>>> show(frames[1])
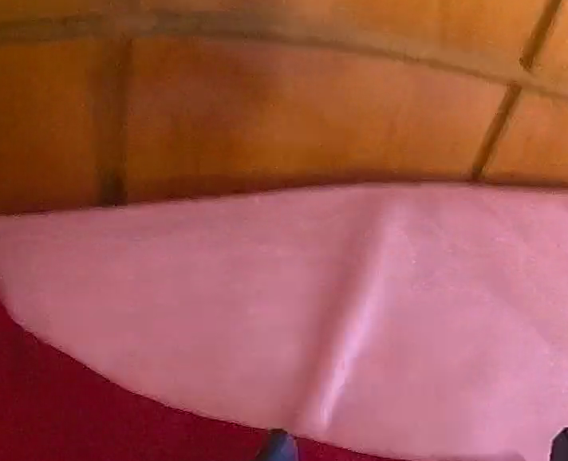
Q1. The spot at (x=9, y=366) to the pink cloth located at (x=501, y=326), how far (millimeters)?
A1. My estimate is 291 millimetres.

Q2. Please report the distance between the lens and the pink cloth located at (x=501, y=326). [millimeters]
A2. It's roughly 278 millimetres from the lens.

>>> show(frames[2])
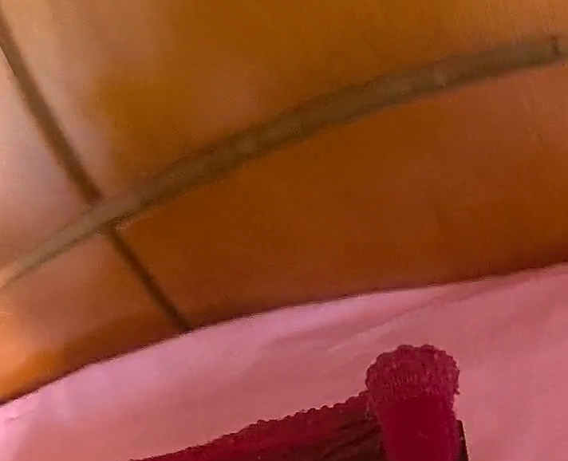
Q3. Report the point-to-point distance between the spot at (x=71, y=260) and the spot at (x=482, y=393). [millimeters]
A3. Looks like 389 millimetres.

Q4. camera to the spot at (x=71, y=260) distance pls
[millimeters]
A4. Close to 452 millimetres.

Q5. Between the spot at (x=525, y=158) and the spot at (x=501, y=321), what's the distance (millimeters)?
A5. Close to 113 millimetres.

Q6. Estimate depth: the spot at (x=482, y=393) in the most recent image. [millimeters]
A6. That's 229 millimetres.

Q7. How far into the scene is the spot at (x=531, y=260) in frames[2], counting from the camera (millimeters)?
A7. That's 337 millimetres.

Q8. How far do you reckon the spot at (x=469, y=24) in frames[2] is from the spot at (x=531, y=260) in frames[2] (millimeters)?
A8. It's about 184 millimetres.

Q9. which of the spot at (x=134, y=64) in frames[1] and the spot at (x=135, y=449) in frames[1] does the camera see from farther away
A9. The spot at (x=134, y=64) in frames[1] is farther.

